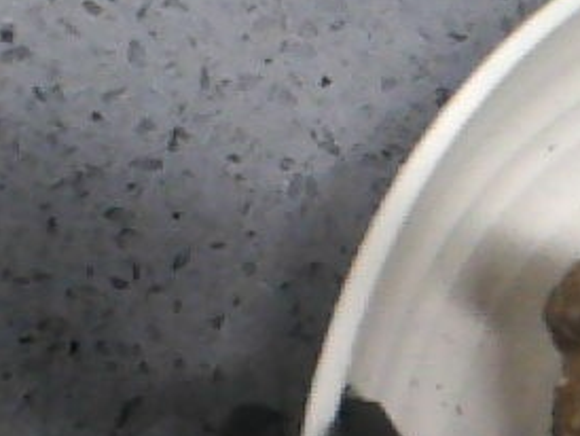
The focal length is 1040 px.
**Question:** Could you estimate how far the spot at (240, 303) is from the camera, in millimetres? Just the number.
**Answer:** 139

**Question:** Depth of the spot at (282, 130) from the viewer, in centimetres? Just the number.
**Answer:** 14.6

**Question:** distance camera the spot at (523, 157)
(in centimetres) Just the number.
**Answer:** 15.1

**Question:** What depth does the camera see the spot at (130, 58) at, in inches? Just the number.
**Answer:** 5.6

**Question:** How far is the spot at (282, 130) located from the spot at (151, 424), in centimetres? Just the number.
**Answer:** 4.4

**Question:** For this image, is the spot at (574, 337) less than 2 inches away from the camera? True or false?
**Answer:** false

